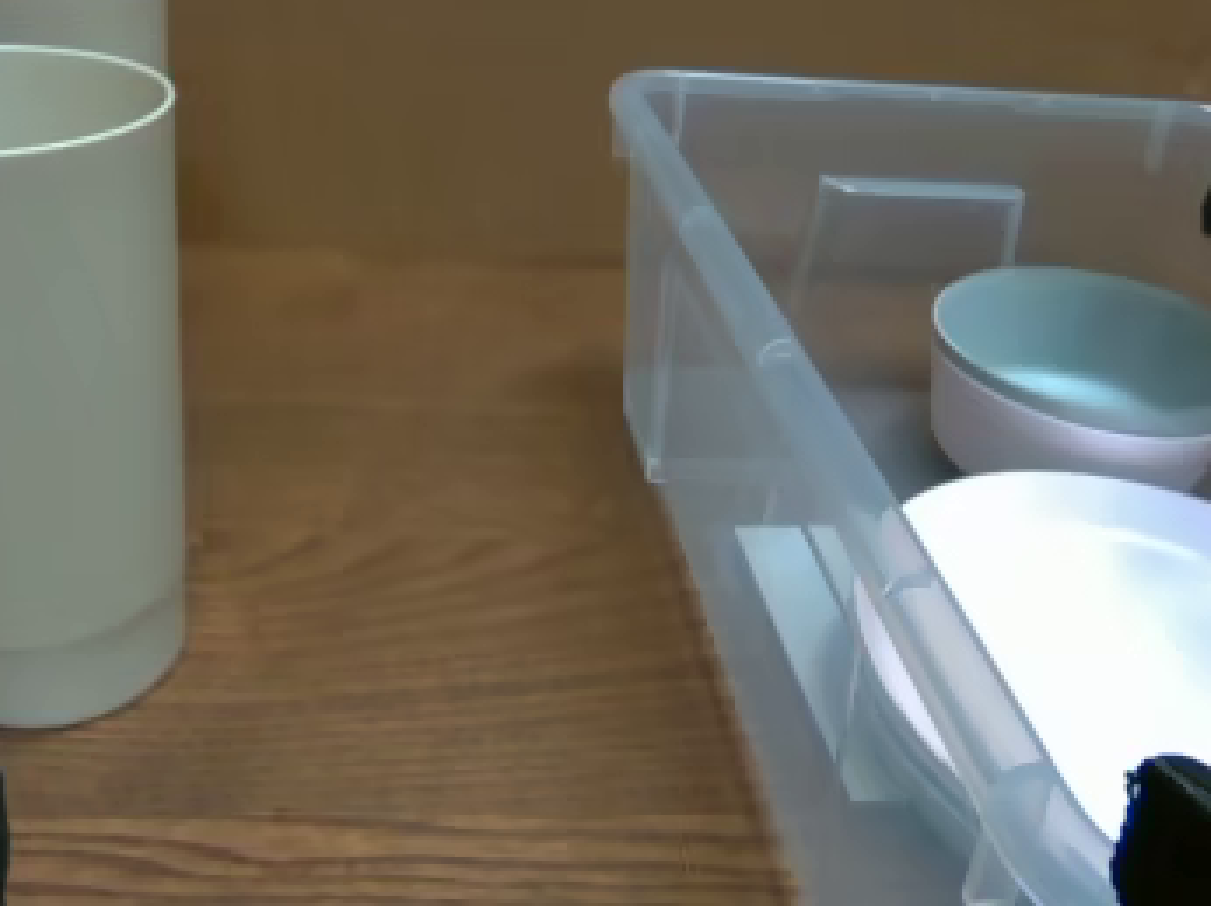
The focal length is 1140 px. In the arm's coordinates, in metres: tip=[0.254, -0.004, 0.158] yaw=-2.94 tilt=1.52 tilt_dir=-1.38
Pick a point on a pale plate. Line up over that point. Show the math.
Pale plate: pixel (1191, 638)
Where the gripper would land: below the image
Error right in the image ≈ 0.207 m
Error up in the image ≈ 0.201 m
Image right, in the arm's axes = (cos(yaw), sin(yaw)) = (cos(-2.94), sin(-2.94)) = (-0.980, -0.200)
Image up, in the arm's axes = (-sin(yaw), cos(yaw)) = (0.200, -0.980)
Move = error right × image right + error up × image up = 0.207 × (-0.980, -0.200) + 0.201 × (0.200, -0.980) = (-0.163, -0.238) m
Target = tip + move = (0.254, -0.004) + (-0.163, -0.238) = (0.091, -0.242) m
Distance to move = √((-0.163)² + (-0.238)²) = 0.288 m
Lined up before the move (within 0.02 m)? 0.288 ≥ 0.02, so no
